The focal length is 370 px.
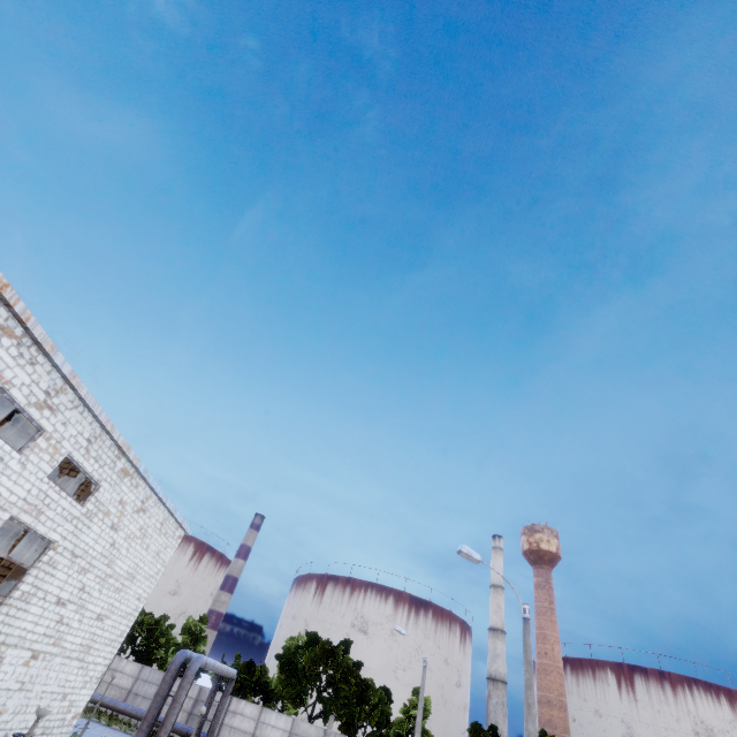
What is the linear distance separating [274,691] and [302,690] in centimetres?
653

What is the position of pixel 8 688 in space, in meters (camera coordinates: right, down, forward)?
(-14.07, 12.49, 14.41)

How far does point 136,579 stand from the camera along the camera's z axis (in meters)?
21.0

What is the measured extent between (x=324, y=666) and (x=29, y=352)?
36.6 m

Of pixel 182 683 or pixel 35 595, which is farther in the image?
pixel 182 683

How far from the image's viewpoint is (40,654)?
15.6m

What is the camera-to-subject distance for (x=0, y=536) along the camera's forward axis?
52.7 ft

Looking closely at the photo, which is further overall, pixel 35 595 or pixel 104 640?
pixel 104 640

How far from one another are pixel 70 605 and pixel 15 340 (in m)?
12.7

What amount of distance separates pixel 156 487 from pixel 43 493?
676 cm

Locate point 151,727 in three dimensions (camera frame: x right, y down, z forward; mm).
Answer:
(-11882, 19636, 20172)

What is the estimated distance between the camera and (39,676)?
1579cm

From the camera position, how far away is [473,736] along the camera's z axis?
113ft

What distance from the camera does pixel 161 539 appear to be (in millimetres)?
22641

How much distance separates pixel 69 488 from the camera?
1728 centimetres

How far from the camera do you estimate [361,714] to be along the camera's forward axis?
39.3 metres

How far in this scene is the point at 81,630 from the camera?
1759 cm

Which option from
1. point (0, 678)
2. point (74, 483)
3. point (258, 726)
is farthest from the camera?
point (258, 726)

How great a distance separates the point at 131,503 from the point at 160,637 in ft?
96.2

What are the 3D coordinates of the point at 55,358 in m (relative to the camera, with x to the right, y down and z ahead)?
(-10.89, -0.34, 12.84)

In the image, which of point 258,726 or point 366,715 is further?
point 366,715

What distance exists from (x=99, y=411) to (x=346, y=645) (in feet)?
120

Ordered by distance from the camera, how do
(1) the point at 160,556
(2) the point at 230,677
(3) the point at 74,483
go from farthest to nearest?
(2) the point at 230,677
(1) the point at 160,556
(3) the point at 74,483
